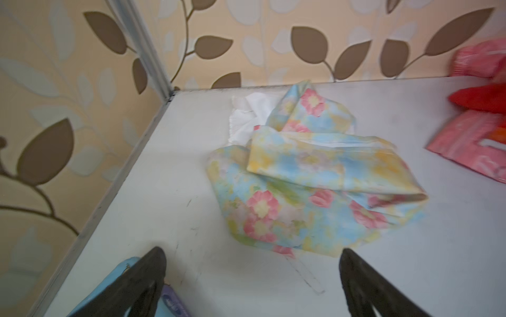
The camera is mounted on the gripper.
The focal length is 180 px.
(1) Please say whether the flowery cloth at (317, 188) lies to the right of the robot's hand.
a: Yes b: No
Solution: a
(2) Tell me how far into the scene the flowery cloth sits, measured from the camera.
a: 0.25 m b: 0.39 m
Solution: a
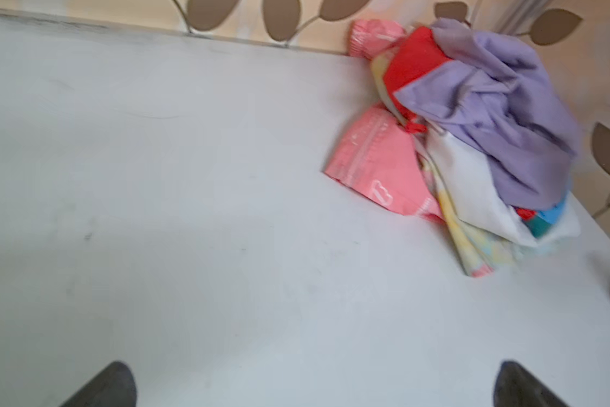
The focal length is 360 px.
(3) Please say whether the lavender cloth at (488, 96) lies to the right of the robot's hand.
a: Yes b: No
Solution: a
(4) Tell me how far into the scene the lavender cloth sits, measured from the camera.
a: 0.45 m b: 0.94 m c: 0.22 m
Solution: a
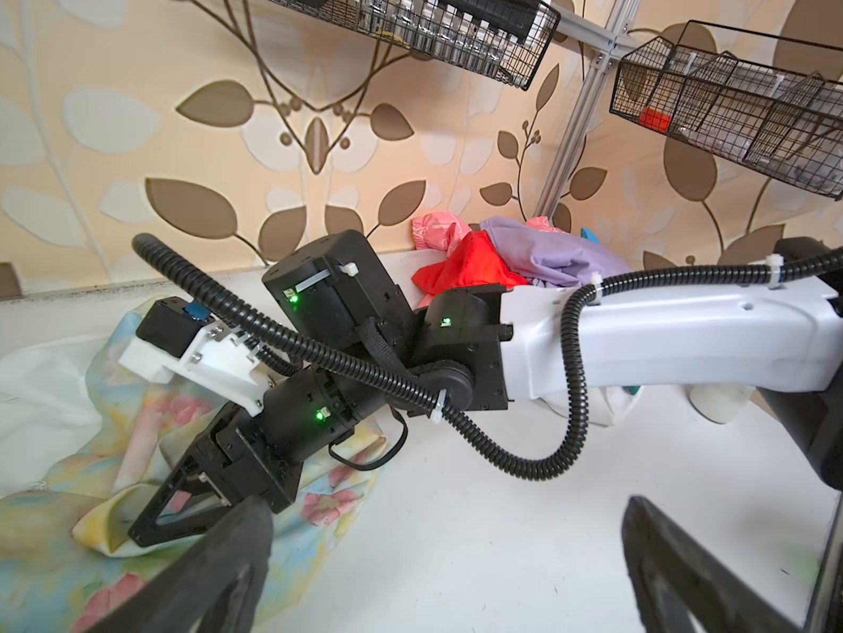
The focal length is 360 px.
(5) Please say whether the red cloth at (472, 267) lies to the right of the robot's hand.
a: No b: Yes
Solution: b
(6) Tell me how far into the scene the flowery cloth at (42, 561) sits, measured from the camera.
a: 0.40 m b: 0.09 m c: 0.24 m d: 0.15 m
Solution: c
